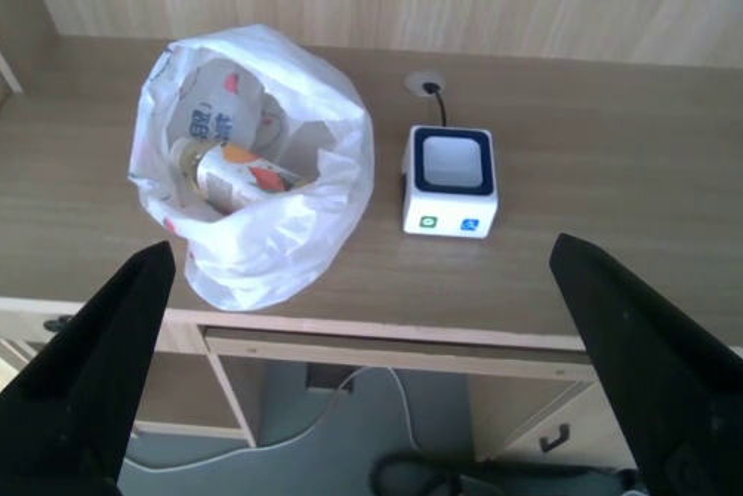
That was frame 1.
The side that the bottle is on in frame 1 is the left.
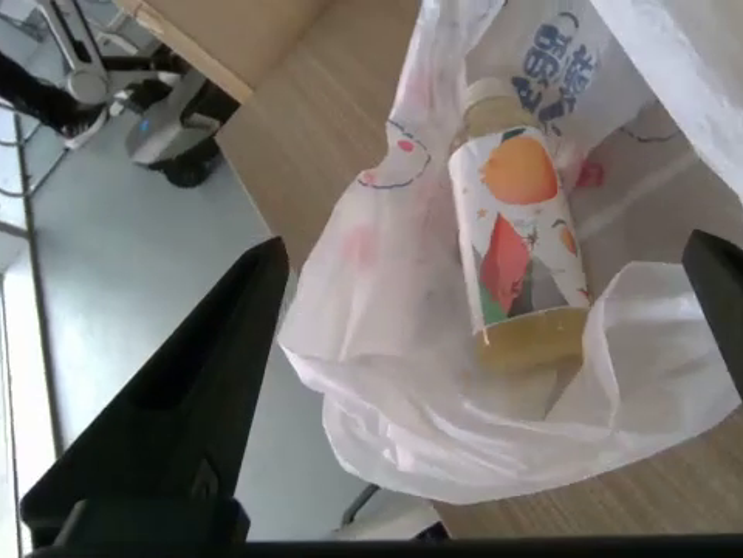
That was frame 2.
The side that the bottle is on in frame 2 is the right.
